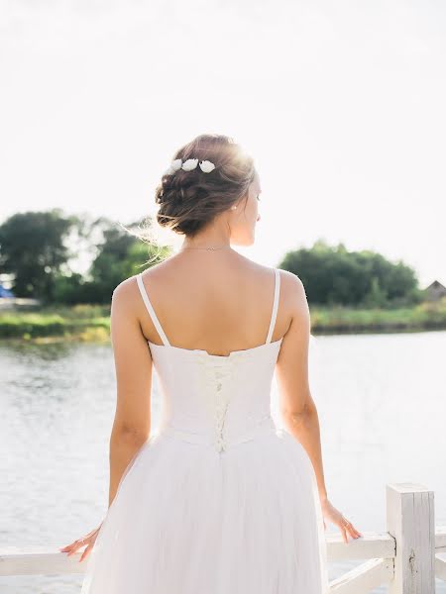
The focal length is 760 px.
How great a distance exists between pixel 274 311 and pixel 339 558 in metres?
0.73

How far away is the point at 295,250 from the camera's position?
43.8 meters

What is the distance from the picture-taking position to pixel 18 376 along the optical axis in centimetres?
2112

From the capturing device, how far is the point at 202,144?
5.22 ft

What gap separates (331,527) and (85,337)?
23042 millimetres

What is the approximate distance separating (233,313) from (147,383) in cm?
26

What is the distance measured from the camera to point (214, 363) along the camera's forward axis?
1.58 m

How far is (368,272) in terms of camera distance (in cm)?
4262

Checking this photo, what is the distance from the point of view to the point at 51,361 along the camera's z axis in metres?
24.5

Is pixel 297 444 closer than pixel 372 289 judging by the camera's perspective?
Yes

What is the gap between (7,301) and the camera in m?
39.8

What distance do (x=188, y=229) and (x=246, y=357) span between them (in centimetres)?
30

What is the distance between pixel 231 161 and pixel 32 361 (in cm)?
2373

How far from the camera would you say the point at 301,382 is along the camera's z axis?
173cm

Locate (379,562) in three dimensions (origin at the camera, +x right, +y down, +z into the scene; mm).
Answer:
(420, 717, 2047)

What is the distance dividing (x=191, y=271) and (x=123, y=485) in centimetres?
48

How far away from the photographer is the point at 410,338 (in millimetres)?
32969

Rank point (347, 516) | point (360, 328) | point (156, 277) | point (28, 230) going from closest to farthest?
1. point (156, 277)
2. point (347, 516)
3. point (360, 328)
4. point (28, 230)

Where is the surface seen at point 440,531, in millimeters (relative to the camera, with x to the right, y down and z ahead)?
(598, 644, 2088)

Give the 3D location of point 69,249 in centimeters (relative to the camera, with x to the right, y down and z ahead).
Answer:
(-953, -293, 4731)

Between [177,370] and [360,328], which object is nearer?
[177,370]

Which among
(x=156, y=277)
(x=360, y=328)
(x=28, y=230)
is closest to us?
(x=156, y=277)

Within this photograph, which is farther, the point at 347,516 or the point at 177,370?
the point at 347,516
